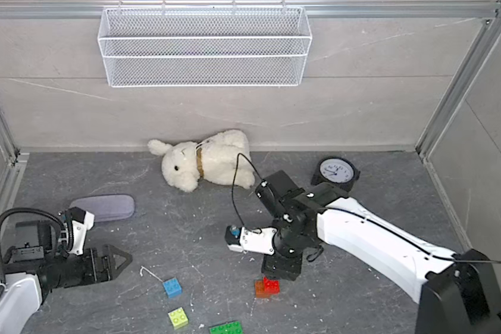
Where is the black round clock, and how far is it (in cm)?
(336, 176), 113.4 cm
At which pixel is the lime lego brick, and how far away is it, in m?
(178, 317), 0.901 m
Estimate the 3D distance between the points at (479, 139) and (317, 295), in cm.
54.8
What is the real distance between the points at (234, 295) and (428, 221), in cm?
53.5
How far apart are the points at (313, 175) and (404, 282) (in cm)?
62.1
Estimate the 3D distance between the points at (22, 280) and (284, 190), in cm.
42.9
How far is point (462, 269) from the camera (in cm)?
52.0
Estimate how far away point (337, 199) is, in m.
0.64
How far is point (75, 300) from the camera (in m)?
0.95
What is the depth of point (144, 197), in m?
1.12
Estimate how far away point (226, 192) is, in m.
1.15
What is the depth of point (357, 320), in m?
0.92
